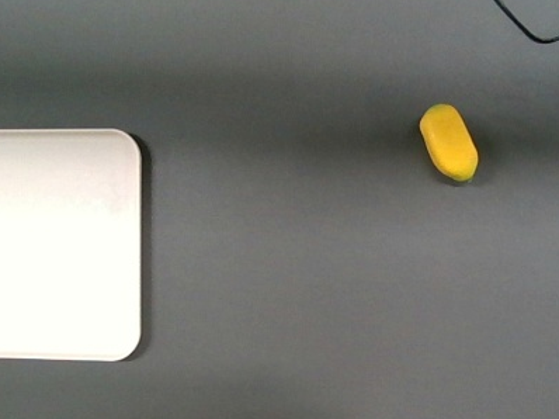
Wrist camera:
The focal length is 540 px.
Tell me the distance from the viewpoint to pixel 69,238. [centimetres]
66.7

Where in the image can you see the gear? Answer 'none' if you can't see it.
none

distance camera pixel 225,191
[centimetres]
63.8

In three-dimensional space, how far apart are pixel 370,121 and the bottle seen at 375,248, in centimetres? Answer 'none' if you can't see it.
none

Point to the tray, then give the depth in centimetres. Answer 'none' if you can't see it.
13,245, 67.9 cm

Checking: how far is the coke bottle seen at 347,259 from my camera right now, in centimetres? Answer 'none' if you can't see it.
none

